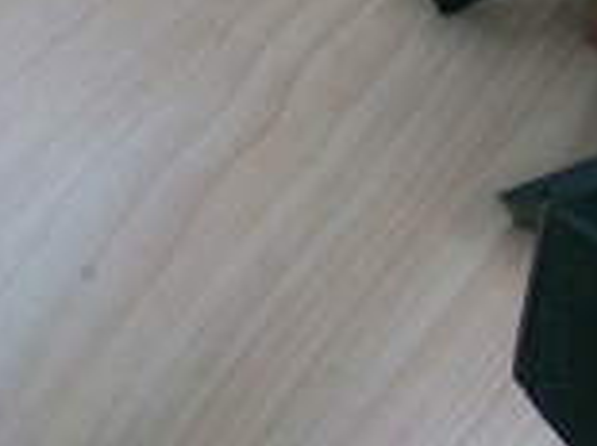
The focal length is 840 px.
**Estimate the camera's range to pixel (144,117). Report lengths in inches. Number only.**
9.3

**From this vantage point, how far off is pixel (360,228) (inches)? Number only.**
9.3

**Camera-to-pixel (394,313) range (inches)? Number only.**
8.9

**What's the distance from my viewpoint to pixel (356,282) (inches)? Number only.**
9.0

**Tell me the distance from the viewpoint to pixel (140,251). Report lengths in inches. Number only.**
8.4

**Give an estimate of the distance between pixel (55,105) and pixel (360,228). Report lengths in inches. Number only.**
3.6

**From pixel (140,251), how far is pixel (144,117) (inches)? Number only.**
1.7

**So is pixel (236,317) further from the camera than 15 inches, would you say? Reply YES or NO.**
NO.

